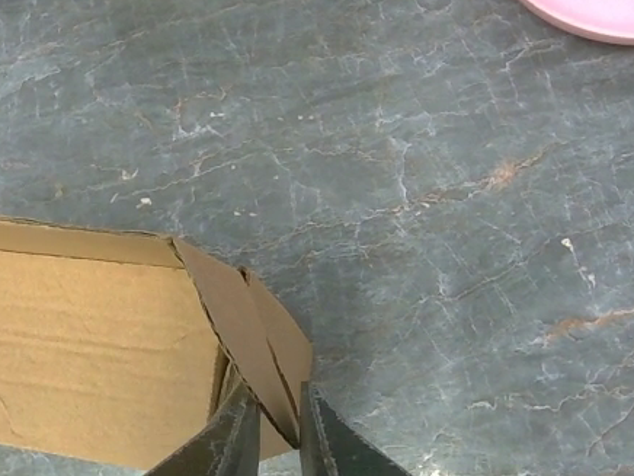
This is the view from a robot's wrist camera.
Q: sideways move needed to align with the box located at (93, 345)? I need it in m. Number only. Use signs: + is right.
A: -0.055
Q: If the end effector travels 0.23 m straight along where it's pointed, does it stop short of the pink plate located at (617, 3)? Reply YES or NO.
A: YES.
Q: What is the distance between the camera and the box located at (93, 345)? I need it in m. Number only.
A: 0.168
